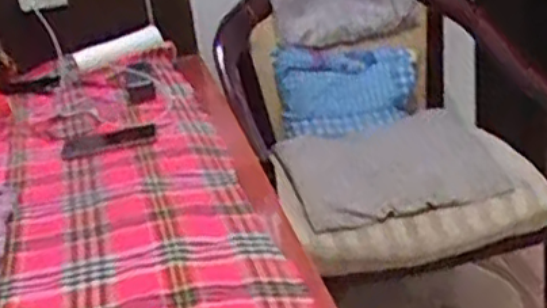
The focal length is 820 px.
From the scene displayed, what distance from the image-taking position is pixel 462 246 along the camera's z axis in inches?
60.25

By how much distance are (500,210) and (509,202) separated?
0.077 ft

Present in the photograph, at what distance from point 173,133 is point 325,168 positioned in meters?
0.40

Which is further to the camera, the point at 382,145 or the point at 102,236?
the point at 382,145

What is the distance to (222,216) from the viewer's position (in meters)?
1.16

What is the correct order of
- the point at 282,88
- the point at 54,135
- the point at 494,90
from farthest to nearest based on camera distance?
the point at 494,90 > the point at 282,88 > the point at 54,135

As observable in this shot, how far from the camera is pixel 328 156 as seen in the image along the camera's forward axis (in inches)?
70.18

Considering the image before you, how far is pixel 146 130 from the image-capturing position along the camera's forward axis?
1470mm

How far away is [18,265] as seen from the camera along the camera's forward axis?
1.08 metres

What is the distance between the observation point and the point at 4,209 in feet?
3.96

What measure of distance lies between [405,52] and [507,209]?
548 millimetres

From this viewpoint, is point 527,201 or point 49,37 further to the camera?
point 49,37

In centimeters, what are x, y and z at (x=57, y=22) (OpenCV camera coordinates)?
(-50.3, -30.6, 191.1)

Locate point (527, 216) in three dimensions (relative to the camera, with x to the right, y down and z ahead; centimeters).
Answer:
(47.8, 11.7, 155.5)

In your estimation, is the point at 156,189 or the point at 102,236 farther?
the point at 156,189

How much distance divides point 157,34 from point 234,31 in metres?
0.18

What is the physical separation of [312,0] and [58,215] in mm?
963

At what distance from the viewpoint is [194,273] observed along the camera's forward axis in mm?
1007

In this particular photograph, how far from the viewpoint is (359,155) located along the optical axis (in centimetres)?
179.7

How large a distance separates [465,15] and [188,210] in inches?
50.68

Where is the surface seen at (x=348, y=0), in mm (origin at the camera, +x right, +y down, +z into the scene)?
(181, -370, 1998)

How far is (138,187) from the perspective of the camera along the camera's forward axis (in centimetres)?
126.9

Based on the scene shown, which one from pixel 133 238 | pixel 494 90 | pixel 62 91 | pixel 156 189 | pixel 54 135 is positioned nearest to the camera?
pixel 133 238
